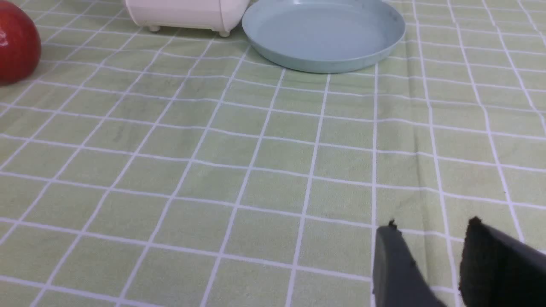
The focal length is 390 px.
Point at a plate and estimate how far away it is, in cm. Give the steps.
Position in the image: (323, 36)
Endpoints: (248, 36), (403, 36)
Size in the image = 403 - 248 = 155 px
True size ≈ 17.7 cm
Distance = focal length · true size / size in the image = 390 · 17.7 / 155 = 44.5 cm
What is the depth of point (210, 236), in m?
0.258
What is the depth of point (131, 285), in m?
0.233
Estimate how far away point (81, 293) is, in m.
0.230
